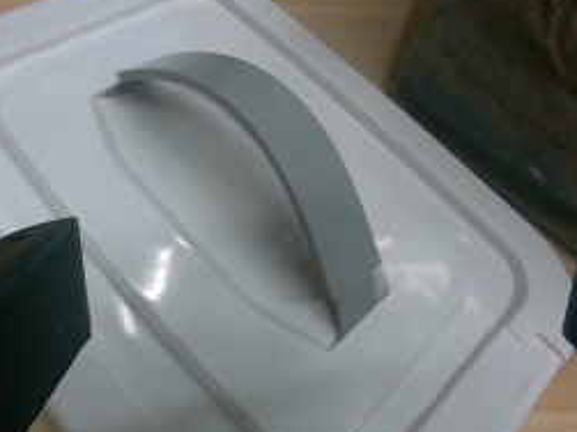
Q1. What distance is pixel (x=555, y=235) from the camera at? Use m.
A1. 0.209 m from the camera.

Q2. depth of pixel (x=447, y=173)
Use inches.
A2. Looks like 8.1 in.

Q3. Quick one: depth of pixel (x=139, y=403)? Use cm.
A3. Maybe 14.5 cm.

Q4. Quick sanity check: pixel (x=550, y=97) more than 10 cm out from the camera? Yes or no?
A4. yes

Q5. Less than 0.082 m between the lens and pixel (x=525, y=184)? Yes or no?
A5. no

